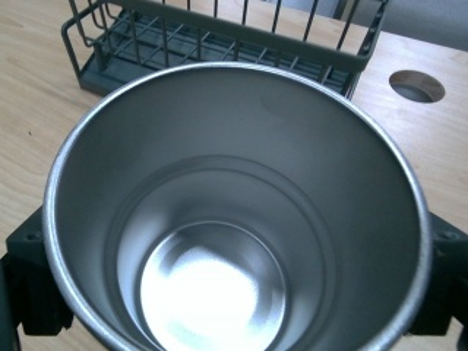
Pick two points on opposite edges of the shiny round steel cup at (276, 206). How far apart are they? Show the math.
True size ≈ 8.0 cm
Endpoints: (44, 206), (424, 206)
Size in pixels = 424 - 44 = 380 px
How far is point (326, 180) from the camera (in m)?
0.091
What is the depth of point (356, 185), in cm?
8.4
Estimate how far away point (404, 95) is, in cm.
31.7
